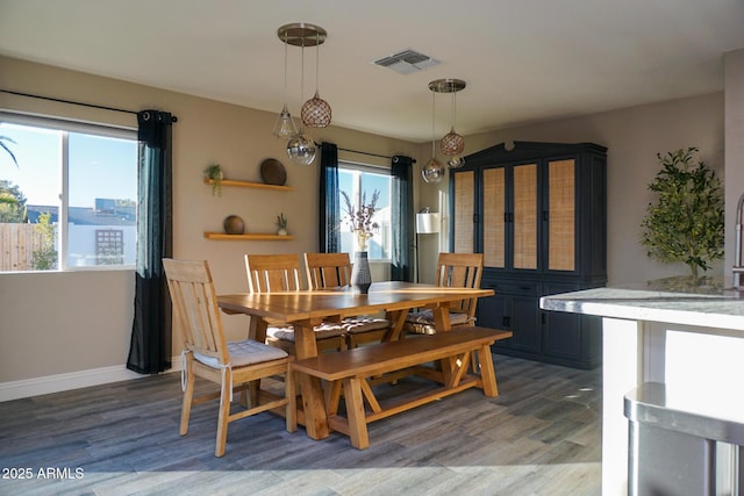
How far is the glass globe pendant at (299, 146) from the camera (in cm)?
321.5
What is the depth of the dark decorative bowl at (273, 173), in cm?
515.2
